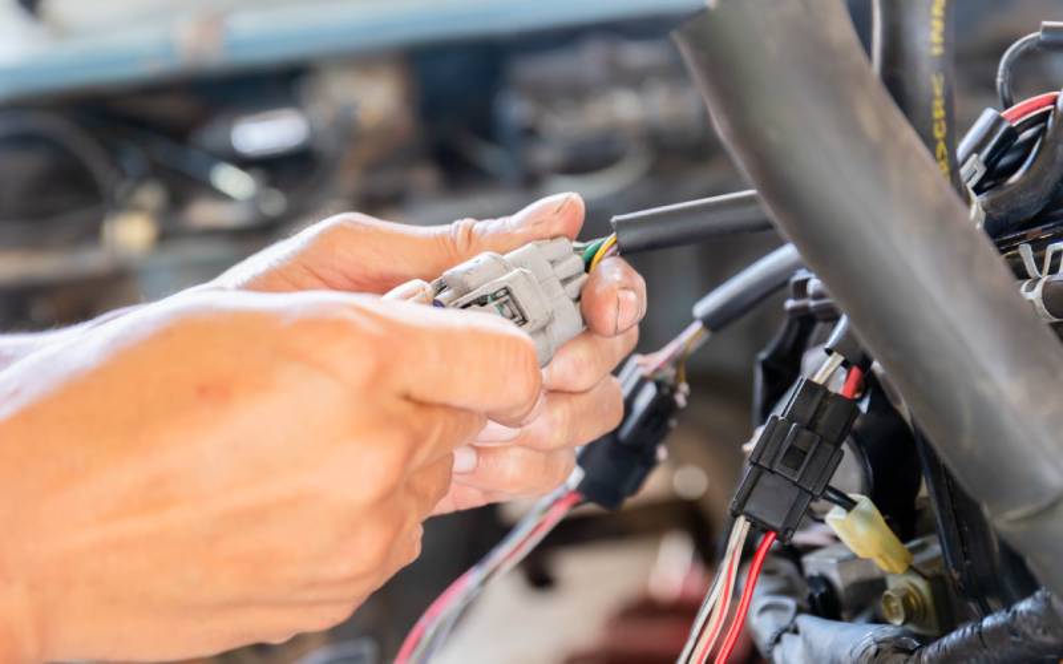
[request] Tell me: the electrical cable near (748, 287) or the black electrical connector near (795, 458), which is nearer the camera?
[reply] black electrical connector
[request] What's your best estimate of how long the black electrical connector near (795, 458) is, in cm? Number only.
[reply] 4.1
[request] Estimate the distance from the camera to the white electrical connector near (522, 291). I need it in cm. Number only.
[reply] 44.6
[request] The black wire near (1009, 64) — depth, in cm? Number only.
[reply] 45.2
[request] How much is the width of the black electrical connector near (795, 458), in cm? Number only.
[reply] 2.2
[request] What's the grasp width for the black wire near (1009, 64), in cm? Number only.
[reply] 0.3
